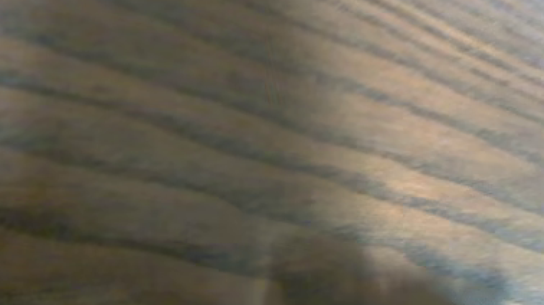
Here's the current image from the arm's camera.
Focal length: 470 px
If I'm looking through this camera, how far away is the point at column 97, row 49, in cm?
9.5 cm
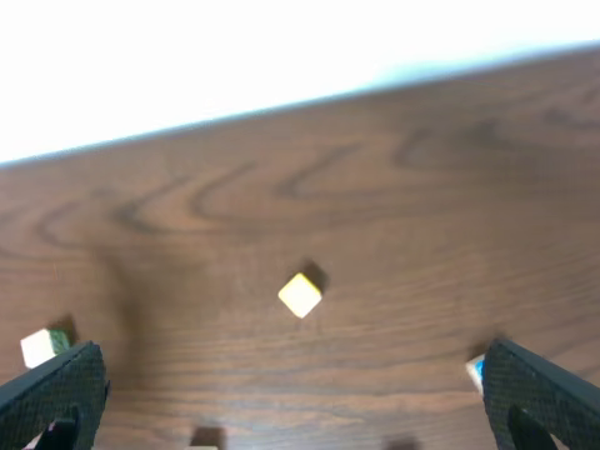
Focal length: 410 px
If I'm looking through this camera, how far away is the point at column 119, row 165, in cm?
50.7 cm
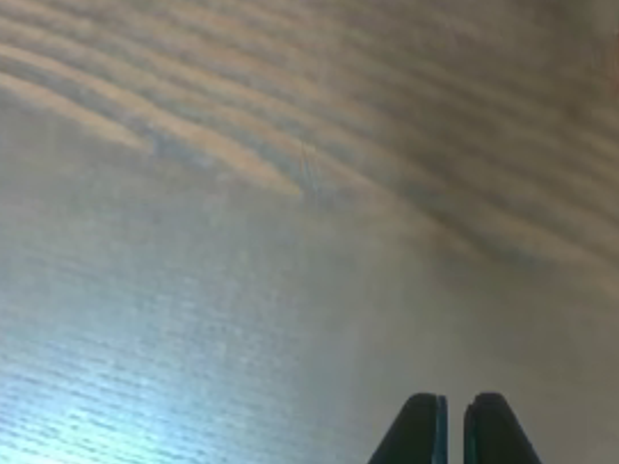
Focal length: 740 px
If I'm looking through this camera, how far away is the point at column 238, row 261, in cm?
29.3 cm
